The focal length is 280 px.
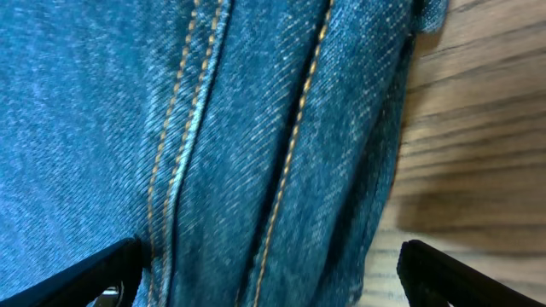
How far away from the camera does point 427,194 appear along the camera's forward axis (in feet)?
0.337

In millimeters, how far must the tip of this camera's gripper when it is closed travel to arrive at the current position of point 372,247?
48

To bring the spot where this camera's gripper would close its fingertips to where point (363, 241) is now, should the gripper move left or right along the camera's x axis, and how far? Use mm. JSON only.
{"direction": "right", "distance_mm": 38}

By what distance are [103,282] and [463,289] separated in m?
0.091

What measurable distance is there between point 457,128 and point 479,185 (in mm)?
21

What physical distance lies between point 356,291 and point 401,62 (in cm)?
9.5

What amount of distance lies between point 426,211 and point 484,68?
0.173 feet

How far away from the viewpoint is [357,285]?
0.118 meters

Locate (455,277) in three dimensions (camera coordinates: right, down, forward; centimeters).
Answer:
(4.5, 3.1, 6.7)

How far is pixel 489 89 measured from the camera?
3.47 inches

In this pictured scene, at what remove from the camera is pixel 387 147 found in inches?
4.03

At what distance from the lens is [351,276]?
116 mm

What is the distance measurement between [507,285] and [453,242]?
0.071 ft

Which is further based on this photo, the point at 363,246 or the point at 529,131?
the point at 363,246

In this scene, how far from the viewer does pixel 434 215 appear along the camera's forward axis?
103mm

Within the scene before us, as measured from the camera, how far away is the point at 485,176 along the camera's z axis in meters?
0.094

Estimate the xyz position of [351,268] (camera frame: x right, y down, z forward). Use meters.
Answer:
(0.034, 0.048, 0.115)

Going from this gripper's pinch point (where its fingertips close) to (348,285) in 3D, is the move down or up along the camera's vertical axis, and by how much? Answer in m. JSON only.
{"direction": "down", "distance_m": 0.021}

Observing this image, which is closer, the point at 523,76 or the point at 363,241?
the point at 523,76

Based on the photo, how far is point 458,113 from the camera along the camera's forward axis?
0.093m

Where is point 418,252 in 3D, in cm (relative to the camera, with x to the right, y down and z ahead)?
(4.5, 3.1, 8.3)

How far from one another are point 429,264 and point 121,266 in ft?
0.294

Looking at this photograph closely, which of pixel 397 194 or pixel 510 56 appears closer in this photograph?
pixel 510 56

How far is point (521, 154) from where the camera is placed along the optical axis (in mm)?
88

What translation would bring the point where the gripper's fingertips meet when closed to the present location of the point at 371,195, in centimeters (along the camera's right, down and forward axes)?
(3.9, -1.8, 1.3)
